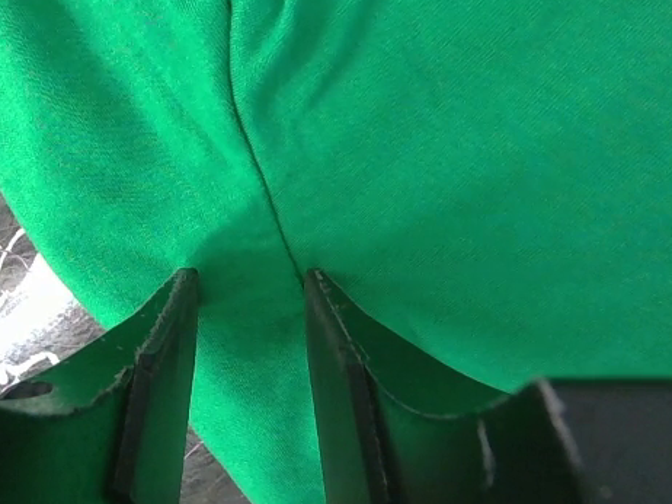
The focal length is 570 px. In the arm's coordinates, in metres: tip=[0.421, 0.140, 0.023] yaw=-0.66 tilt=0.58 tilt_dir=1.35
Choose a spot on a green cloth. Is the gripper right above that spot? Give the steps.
Green cloth: at (419, 77)
Going straight down, the gripper lands at: (254, 274)
Offset right in the picture: about 0.038 m
Offset up in the picture: about 0.054 m
Picture right, in the arm's axes = (cos(yaw), sin(yaw)) = (cos(-0.66), sin(-0.66)) = (0.790, -0.613)
Picture up, in the arm's axes = (-sin(yaw), cos(yaw)) = (0.613, 0.790)
Move = offset right * picture right + offset up * picture up = 0.038 * (0.790, -0.613) + 0.054 * (0.613, 0.790) = (0.063, 0.019) m
New position = tip + move = (0.421, 0.140) + (0.063, 0.019) = (0.484, 0.159) m
Length of the move = sqrt(0.063^2 + 0.019^2) = 0.066 m
Lined up (within 0.02 m)? 0.066 >= 0.02, so no
